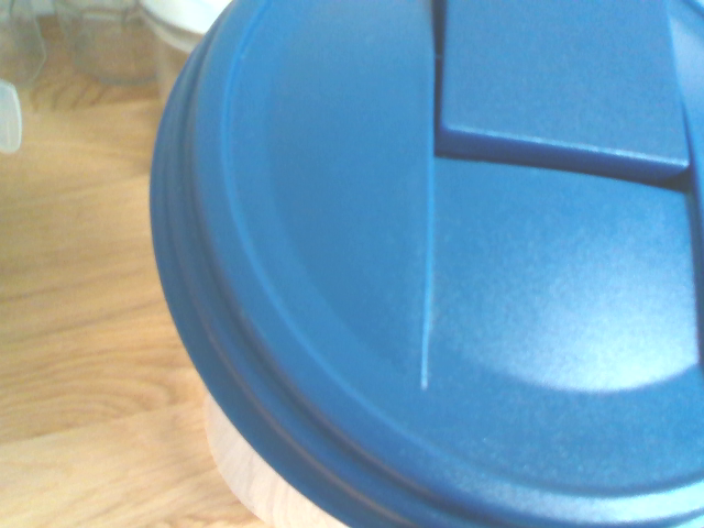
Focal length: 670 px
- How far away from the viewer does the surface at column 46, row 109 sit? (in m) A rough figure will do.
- I'd say 0.44m.
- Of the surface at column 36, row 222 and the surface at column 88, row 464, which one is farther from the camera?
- The surface at column 36, row 222.
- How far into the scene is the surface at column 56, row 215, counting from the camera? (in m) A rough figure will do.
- The surface at column 56, row 215 sits about 0.40m away.
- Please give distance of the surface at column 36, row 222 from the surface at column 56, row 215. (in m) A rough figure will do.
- About 0.01m.
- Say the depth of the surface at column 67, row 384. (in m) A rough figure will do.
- Roughly 0.34m from the viewpoint.
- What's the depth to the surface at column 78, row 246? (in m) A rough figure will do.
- About 0.39m from the camera.
